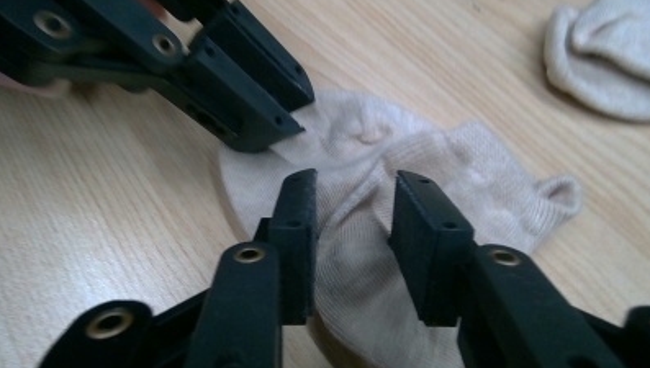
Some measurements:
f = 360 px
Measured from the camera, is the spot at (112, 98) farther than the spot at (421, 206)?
yes

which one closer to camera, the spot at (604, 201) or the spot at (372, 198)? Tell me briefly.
Looks like the spot at (372, 198).

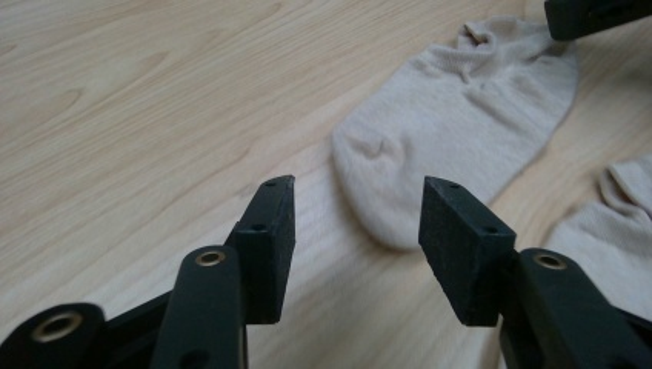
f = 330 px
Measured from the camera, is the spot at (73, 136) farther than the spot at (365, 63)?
no

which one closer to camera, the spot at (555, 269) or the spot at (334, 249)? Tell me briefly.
Looks like the spot at (555, 269).

